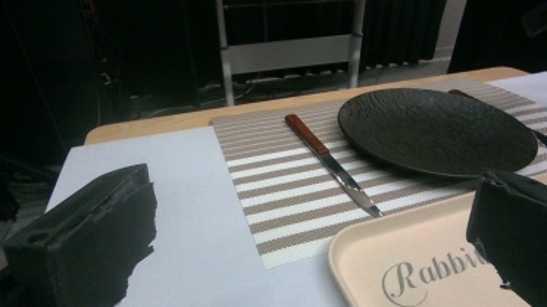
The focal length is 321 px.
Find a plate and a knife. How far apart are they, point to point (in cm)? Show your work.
Plate: pixel (433, 128), depth ≈ 38.3 cm
Knife: pixel (332, 165), depth ≈ 33.1 cm
Gap across the image ≈ 13.7 cm
Depth gap = 38.3 - 33.1 = 5.2 cm
Distance = sqrt(gap across the image^2 + depth gap^2) = sqrt(13.7^2 + 5.2^2) = 14.7 cm
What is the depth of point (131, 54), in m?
1.723
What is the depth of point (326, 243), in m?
0.251
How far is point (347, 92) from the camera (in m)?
0.556
